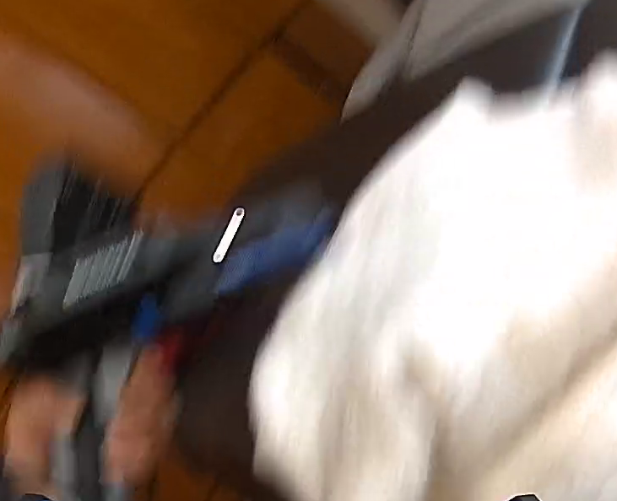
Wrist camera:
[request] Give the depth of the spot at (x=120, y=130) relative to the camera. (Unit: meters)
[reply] 1.219 m
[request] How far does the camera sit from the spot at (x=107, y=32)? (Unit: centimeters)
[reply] 123.0 cm
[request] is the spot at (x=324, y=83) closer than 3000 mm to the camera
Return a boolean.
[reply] True
